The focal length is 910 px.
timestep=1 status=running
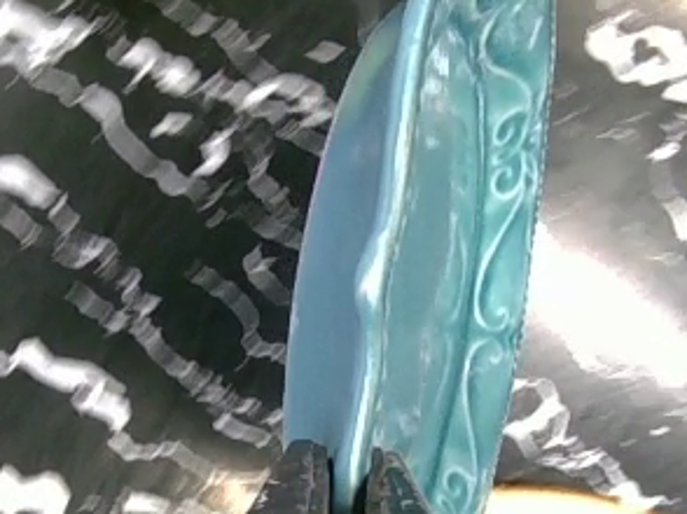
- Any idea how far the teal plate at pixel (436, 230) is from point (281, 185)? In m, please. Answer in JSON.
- {"result_m": 0.238}
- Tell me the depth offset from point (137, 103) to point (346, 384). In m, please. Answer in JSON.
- {"result_m": -0.252}
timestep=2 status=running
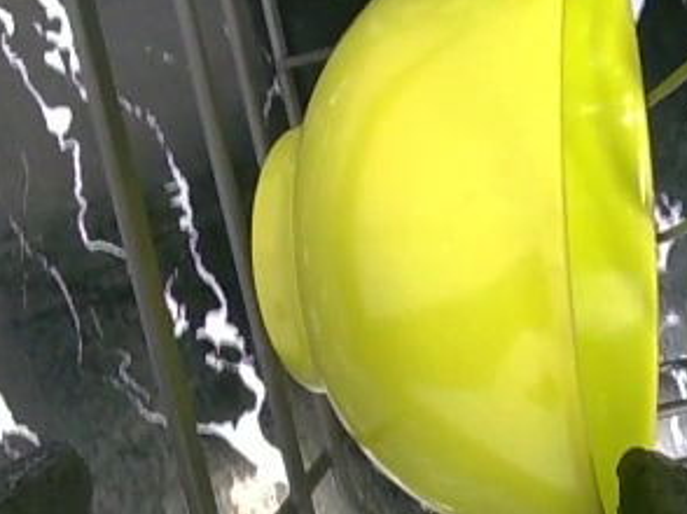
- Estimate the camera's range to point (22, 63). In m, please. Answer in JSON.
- {"result_m": 0.247}
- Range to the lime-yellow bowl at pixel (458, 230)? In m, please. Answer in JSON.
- {"result_m": 0.118}
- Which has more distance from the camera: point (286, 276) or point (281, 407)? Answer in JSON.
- {"result": "point (281, 407)"}
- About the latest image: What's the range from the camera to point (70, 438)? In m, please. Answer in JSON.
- {"result_m": 0.245}
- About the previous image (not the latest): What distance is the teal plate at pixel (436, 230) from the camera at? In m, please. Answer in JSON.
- {"result_m": 0.147}
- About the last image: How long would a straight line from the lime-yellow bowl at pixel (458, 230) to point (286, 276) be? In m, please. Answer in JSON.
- {"result_m": 0.039}
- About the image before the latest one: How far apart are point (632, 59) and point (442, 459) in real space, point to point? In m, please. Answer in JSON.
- {"result_m": 0.276}
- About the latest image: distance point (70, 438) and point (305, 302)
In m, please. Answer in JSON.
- {"result_m": 0.131}
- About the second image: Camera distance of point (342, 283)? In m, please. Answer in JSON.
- {"result_m": 0.130}
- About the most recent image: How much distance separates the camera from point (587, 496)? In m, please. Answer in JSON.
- {"result_m": 0.126}
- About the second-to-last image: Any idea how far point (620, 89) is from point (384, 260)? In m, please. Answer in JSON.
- {"result_m": 0.301}
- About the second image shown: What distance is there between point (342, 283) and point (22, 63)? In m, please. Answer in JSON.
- {"result_m": 0.154}
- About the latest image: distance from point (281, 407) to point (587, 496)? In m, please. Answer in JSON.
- {"result_m": 0.126}
